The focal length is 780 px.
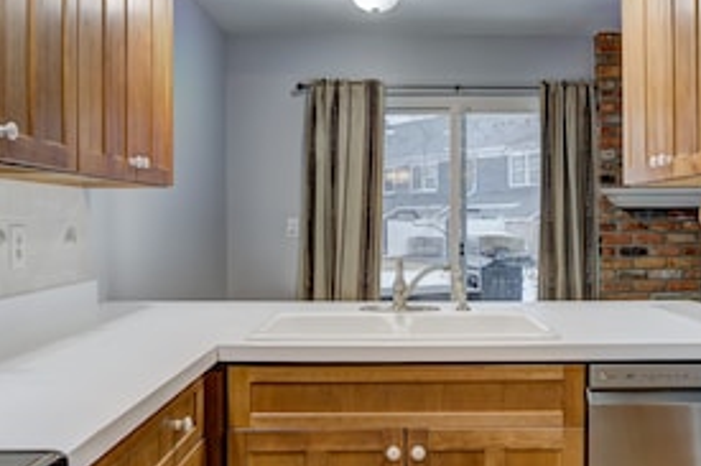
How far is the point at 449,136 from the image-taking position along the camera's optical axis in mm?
4909

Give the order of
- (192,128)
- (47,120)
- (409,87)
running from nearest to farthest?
1. (47,120)
2. (192,128)
3. (409,87)

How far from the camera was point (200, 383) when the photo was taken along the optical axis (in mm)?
1960

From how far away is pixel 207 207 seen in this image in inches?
173

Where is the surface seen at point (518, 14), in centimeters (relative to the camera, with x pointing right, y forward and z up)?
(94, 424, 121)

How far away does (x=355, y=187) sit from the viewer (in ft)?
15.6

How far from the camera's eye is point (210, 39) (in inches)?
174

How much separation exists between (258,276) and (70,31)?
317cm

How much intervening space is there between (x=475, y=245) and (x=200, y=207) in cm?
177

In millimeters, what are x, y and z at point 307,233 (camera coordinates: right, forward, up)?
(-252, 4795, 3)

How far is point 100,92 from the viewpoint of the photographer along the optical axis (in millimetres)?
2020

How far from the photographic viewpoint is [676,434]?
1960 mm

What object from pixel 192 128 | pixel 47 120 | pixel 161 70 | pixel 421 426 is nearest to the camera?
pixel 47 120

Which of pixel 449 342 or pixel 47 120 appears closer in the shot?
pixel 47 120

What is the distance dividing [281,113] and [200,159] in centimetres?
81

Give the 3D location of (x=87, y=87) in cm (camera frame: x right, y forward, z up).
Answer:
(-63, 194, 35)

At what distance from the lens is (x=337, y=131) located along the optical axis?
477 centimetres

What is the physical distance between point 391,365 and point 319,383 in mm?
191

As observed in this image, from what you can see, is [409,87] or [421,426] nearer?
[421,426]

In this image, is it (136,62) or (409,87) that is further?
(409,87)

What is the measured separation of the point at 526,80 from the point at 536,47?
0.21 metres

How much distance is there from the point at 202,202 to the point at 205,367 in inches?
95.3

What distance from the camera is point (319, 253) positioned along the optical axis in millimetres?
4760
